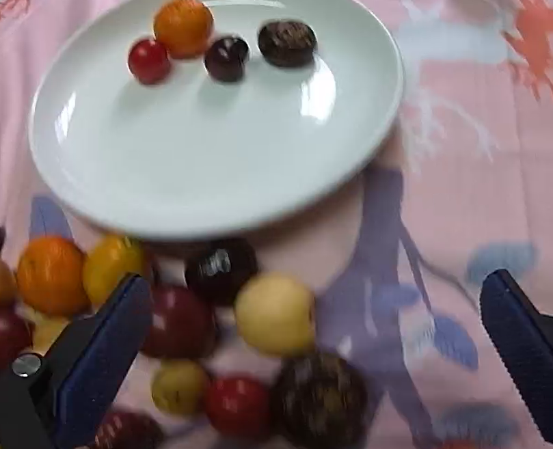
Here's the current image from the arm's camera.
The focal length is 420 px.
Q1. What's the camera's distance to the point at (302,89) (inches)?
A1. 10.9

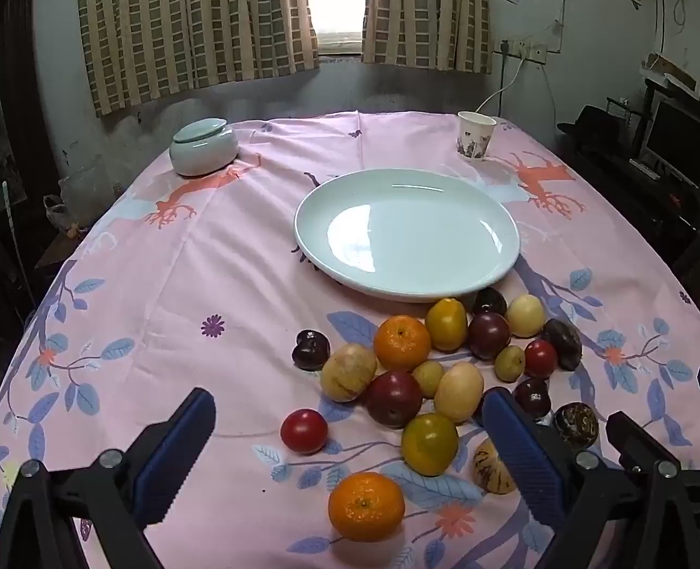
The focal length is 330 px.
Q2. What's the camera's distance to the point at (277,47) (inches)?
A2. 34.9

